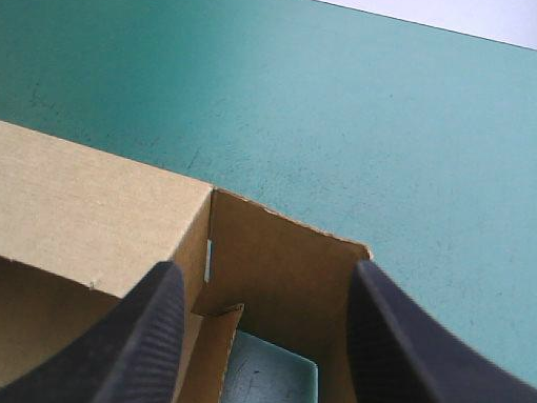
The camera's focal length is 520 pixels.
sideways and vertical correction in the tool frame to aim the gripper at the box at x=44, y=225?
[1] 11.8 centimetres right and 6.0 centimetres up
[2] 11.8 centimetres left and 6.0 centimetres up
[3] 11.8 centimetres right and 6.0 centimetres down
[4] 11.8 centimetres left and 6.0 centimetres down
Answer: 4
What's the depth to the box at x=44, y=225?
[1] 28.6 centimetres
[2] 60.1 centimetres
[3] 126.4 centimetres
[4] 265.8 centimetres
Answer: 1
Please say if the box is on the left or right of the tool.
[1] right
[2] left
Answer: 2
